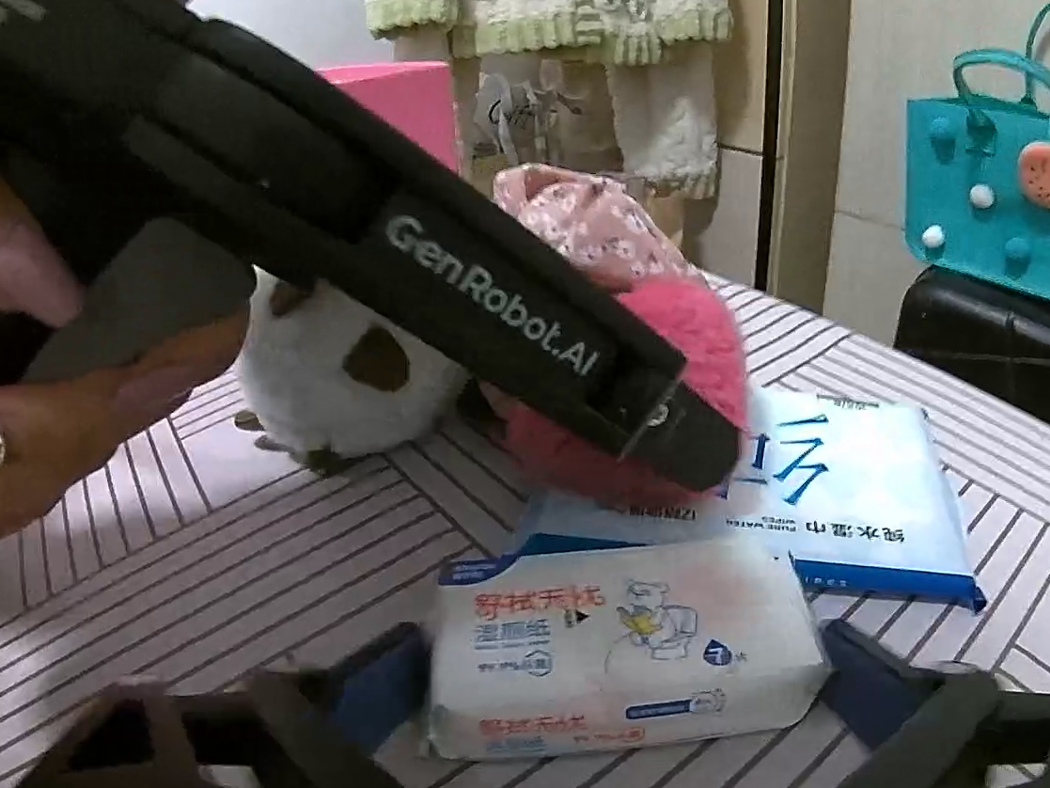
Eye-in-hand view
> Could the robot's hand less easily wrap fully around the white tissue pack at (611, 648) than around the teal bag at (1040, 202)?
no
> Sliding a ruler held flat across the picture from its bottom edge upward, which of the white tissue pack at (611, 648) or the red plush ball at (679, 308) does the ruler reach first?
the white tissue pack
> Is the statement that the teal bag at (1040, 202) outsizes the white tissue pack at (611, 648) in real life untrue?
no
